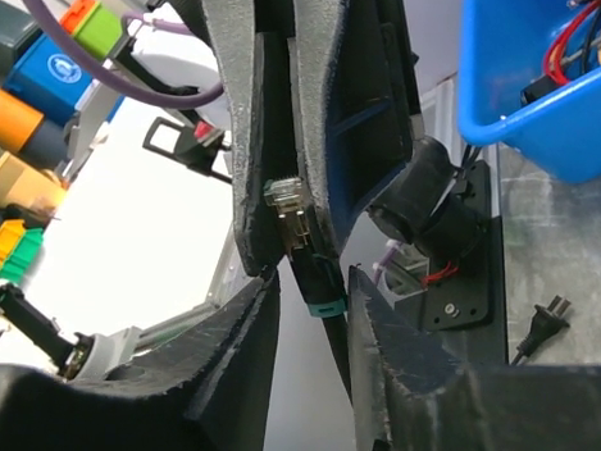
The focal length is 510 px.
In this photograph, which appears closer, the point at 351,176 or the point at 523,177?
the point at 351,176

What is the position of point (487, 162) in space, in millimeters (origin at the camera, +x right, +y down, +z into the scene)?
(213, -72, 561)

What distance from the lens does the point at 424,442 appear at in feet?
0.157

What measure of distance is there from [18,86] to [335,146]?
2.885 meters

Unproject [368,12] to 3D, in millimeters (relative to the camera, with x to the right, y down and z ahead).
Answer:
(22, -69, 159)

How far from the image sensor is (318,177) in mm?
123

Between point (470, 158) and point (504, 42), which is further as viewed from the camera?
point (470, 158)

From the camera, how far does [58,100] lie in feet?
8.494

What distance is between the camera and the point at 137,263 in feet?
7.163

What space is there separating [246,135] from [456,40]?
24.50 inches

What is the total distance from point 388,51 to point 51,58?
9.337 feet

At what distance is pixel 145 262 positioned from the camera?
217.0cm

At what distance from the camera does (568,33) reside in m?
0.533

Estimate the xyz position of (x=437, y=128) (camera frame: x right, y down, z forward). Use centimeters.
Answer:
(18.4, -13.0, 66.3)

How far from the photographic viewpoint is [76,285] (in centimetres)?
218.6

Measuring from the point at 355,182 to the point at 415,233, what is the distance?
31.5cm

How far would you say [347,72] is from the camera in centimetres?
16.6

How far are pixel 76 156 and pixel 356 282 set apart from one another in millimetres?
2771

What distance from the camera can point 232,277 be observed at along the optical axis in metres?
1.060

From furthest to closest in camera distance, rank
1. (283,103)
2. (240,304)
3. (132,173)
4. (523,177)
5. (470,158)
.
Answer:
1. (132,173)
2. (470,158)
3. (523,177)
4. (283,103)
5. (240,304)

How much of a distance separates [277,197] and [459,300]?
15.69 inches

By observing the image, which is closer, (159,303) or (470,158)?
(470,158)

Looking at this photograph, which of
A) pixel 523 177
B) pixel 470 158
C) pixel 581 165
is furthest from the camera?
pixel 470 158
